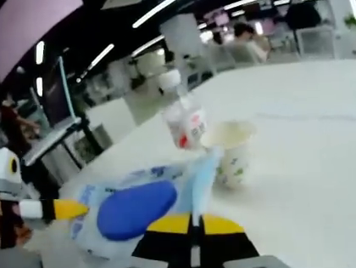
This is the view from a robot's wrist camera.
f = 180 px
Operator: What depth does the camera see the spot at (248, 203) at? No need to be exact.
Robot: Approximately 21 centimetres.
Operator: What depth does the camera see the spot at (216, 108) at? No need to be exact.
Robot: Approximately 56 centimetres.
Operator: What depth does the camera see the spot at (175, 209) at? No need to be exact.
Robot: Approximately 14 centimetres.
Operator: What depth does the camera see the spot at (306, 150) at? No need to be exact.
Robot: Approximately 24 centimetres.
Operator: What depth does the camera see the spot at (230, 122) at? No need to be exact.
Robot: Approximately 26 centimetres.
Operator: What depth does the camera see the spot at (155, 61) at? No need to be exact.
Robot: Approximately 498 centimetres.
